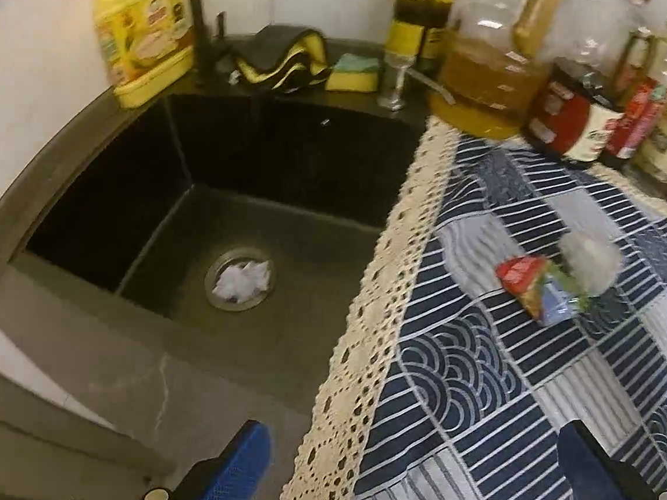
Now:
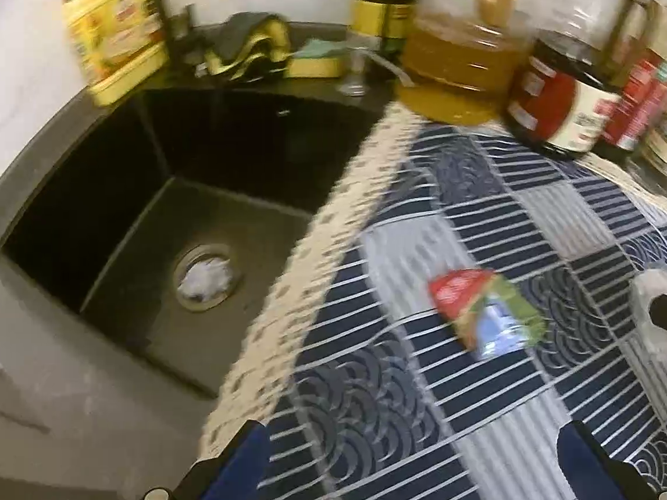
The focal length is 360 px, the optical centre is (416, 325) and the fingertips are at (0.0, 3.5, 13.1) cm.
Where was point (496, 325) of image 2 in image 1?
[555, 298]
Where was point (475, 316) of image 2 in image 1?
[539, 291]
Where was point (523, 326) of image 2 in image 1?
[574, 298]
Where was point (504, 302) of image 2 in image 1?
[557, 280]
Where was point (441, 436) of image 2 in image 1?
[523, 388]
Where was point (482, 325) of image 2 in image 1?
[544, 298]
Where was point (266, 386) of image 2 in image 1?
[377, 354]
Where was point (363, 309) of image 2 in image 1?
[447, 289]
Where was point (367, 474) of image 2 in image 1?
[473, 422]
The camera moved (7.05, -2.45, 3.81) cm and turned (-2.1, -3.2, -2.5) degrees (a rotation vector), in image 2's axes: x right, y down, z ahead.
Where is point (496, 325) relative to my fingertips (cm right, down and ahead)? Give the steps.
Match in image 1: (555, 298)
Lens distortion: too large to triangulate
Estimated depth: about 20.6 cm
Right of the camera = (x - centre x) * depth / focal length = (496 - 416) * 20.6 / 360 = 4.6 cm
Down from the camera = (y - centre y) * depth / focal length = (325 - 325) * 20.6 / 360 = 0.0 cm
Offset = (right, down, depth) - fingertips = (4.6, 0.0, 20.6) - (0.0, 3.5, 13.1) = (4.6, -3.5, 7.5) cm
Between the fingers? no
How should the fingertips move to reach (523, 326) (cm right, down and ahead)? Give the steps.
Match in image 1: (574, 298)
Lens distortion: too large to triangulate
Estimated depth: about 20.7 cm
Right of the camera: about 6.3 cm
Down from the camera: about 0.0 cm
Offset = (right, down, depth) - fingertips = (6.3, 0.0, 20.7) - (0.0, 3.5, 13.1) = (6.3, -3.5, 7.6) cm
Between the fingers? no
